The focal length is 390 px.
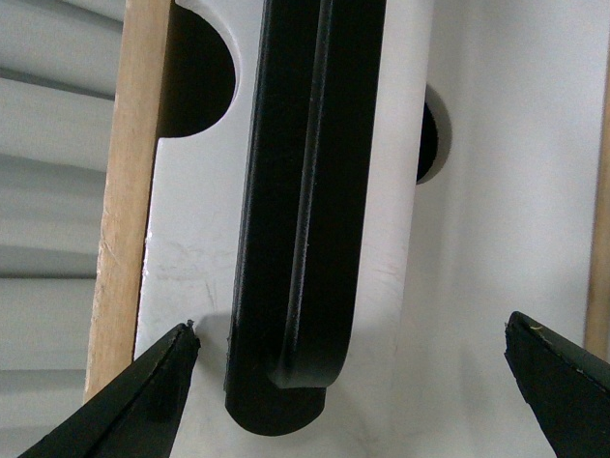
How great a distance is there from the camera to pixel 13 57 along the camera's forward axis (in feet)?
1.113

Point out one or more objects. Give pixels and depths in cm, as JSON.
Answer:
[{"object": "handle", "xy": [305, 212], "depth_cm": 9.0}]

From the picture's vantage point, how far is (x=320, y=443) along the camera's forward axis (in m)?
0.115

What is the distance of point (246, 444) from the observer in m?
0.109

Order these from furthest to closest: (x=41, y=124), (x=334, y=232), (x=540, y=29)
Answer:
(x=41, y=124) > (x=540, y=29) > (x=334, y=232)

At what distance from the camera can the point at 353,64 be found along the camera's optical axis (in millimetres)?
93

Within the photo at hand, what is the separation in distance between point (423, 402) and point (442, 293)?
3.9 centimetres

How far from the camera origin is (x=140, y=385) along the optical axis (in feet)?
0.247

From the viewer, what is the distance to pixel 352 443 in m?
0.120

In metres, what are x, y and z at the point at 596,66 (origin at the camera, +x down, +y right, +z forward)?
(-0.069, 0.124, 0.164)

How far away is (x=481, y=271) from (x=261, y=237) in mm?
93

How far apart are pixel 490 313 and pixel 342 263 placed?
8.6cm

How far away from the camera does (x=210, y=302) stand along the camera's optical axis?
10.8cm

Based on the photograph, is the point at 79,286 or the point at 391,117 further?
the point at 79,286

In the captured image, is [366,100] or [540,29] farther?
[540,29]

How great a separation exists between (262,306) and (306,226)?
2.4 cm

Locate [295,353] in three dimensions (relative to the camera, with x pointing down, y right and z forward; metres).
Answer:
(0.029, -0.002, 0.090)

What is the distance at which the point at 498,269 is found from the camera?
14.8 cm
